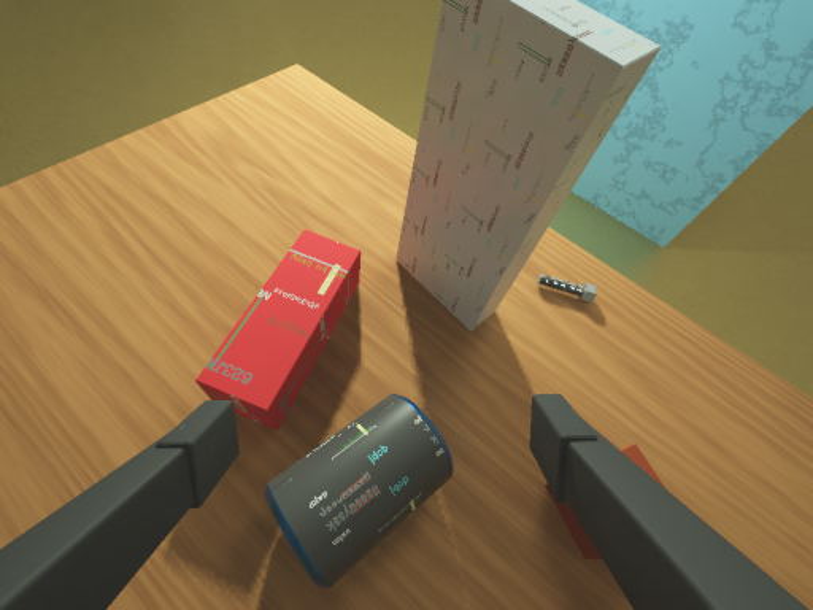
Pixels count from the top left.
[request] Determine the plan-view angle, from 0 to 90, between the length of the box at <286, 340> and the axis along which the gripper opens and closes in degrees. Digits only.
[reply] 69
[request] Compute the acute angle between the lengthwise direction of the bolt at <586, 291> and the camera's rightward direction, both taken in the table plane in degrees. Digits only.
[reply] 16
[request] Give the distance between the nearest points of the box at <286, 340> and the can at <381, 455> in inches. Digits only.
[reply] 1.5
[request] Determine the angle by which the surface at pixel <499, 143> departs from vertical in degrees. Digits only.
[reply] 0
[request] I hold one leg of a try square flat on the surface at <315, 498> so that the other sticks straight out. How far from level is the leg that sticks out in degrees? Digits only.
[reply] 80
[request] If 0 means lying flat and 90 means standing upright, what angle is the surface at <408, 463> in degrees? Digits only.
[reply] 20
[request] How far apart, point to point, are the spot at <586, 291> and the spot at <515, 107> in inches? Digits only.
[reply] 9.8
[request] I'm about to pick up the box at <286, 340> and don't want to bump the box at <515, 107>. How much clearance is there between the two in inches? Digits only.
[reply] 2.0
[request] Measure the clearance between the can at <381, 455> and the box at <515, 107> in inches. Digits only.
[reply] 4.5
